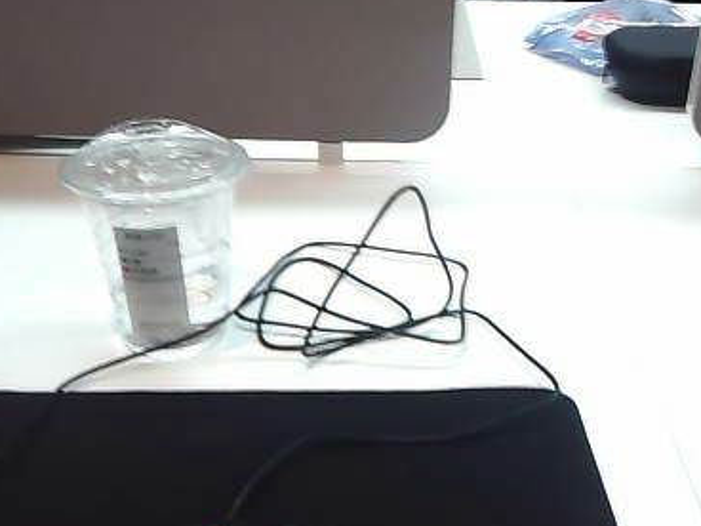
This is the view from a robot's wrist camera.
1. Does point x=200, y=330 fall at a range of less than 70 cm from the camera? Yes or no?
yes
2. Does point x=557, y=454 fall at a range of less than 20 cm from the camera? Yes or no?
no
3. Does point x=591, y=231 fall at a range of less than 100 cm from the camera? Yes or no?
yes
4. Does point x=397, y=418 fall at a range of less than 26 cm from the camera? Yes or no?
no
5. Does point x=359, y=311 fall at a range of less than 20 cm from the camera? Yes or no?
no
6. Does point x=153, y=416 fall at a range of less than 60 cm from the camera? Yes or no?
yes
